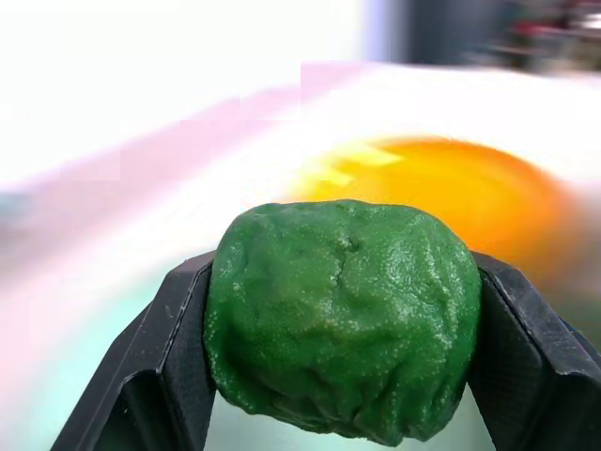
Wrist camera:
<question>Please tell me the depth of the spot at x=240, y=256 as seen from the camera. (Unit: m)</question>
<answer>Roughly 0.077 m.</answer>
<question>Tell me the distance between the camera and the spot at x=355, y=340. (Unit: m)</question>
<answer>Roughly 0.065 m.</answer>
<question>At what distance from the camera does the spot at x=448, y=350 appear, in m?</question>
<answer>Roughly 0.067 m.</answer>
<question>Check whether the distance from the camera to the spot at x=485, y=351 exceeds 0.1 m. Write 1 for yes and 0 for no.</question>
<answer>0</answer>
